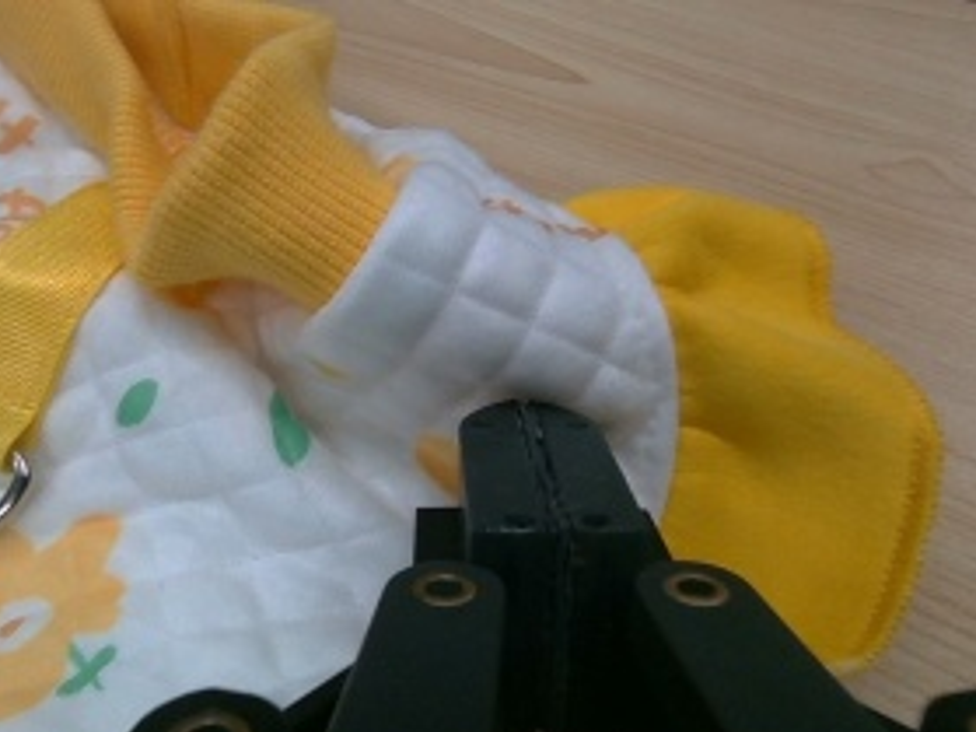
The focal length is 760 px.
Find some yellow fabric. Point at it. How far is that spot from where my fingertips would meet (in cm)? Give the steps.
Where the fingertips would meet: at (517, 464), depth ≈ 11.2 cm
Yellow fabric: at (809, 443), depth ≈ 9.8 cm
Ahead = object depth − fingertip depth = 9.8 − 11.2 = -1.4 cm
Right of the fingertips ≈ 3.7 cm
Down from the fingertips ≈ -0.3 cm
Distance = √(ahead² + right² + down²) = √((-1.4)² + 3.7² + (-0.3)²) = 4.0 cm
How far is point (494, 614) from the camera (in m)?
0.066
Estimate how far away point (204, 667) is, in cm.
8.9
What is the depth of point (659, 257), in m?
0.109
